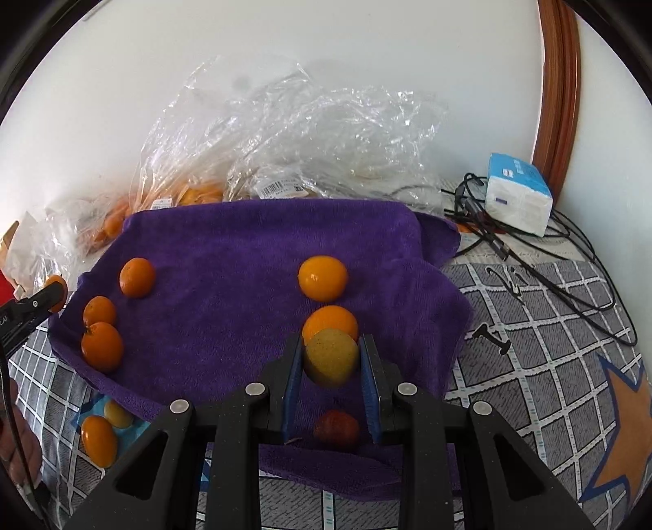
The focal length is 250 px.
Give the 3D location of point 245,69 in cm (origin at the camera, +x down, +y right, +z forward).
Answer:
(-29.0, -11.9, 24.7)

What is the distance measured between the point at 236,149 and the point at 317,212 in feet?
0.571

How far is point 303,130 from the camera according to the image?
26.0 centimetres

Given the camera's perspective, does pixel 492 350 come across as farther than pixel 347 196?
No

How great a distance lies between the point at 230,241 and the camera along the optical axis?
0.241 m

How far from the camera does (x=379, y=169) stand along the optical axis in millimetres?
287

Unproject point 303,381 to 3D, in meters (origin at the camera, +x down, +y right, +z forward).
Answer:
(0.062, -0.016, 0.141)

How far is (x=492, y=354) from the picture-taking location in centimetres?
13.7

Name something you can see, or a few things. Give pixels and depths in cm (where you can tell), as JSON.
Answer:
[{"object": "towel", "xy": [227, 285], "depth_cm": 19.9}, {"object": "grey checked cover", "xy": [542, 347], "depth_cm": 13.5}, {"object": "orange fruit", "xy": [330, 322]}, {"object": "dull yellow fruit", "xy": [331, 357], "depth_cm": 10.3}, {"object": "reddish fruit", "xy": [336, 426], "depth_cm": 10.6}]

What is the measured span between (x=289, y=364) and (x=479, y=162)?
1.419ft

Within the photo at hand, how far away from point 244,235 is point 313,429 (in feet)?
0.628

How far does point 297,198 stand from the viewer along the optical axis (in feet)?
0.753

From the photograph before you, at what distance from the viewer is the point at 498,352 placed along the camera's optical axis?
13.7cm

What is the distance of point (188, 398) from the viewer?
132 millimetres

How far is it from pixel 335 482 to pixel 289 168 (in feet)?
0.889

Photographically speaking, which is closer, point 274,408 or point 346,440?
point 274,408

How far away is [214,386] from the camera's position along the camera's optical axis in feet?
0.457

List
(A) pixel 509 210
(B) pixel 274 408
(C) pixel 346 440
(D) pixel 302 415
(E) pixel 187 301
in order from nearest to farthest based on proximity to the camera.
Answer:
(B) pixel 274 408
(C) pixel 346 440
(D) pixel 302 415
(E) pixel 187 301
(A) pixel 509 210
